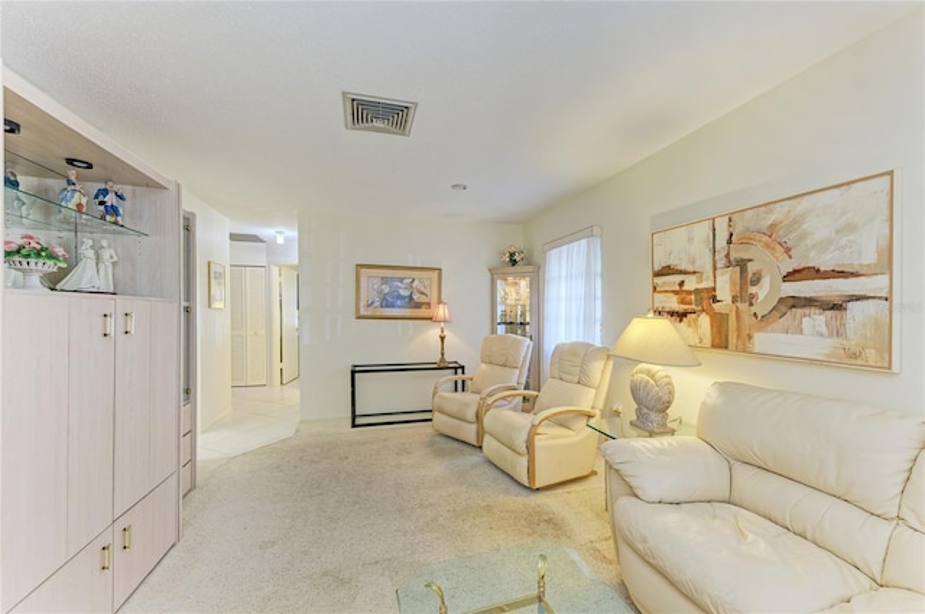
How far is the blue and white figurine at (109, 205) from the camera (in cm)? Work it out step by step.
Edge pixels: (109, 180), (109, 221)
Actual size ~ 21.1 cm
Size in pixels = 221 - 180 = 41 px
Focal length ~ 380 px
Depth = focal length * actual size / size in pixels = 380 * 21.1 / 41 = 195.6 cm
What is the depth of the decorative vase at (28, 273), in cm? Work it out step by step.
Edge pixels: (5, 265), (59, 267)
Actual size ~ 21.9 cm
Size in pixels = sqrt((59 - 5)**2 + (267 - 265)**2) = 54 px
Depth = focal length * actual size / size in pixels = 380 * 21.9 / 54 = 154.1 cm
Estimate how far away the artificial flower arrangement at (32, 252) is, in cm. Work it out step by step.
Edge pixels: (4, 245), (67, 253)
Actual size ~ 25.8 cm
Size in pixels = sqrt((67 - 4)**2 + (253 - 245)**2) = 64 px
Depth = focal length * actual size / size in pixels = 380 * 25.8 / 64 = 153.2 cm
